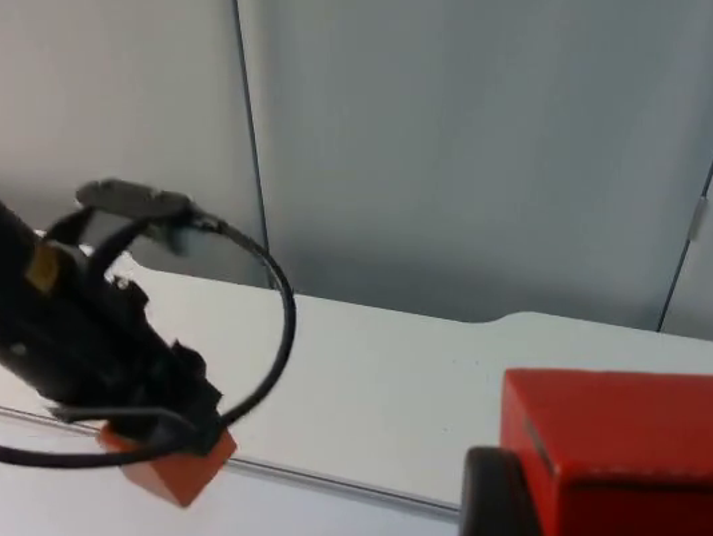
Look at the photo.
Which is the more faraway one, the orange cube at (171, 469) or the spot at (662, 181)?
The spot at (662, 181) is further.
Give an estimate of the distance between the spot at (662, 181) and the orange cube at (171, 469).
Straight line: 0.464 meters.
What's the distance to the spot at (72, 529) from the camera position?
Roughly 0.593 meters from the viewpoint.
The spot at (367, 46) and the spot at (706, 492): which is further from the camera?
It's the spot at (367, 46).
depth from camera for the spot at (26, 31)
Its depth is about 0.768 meters.
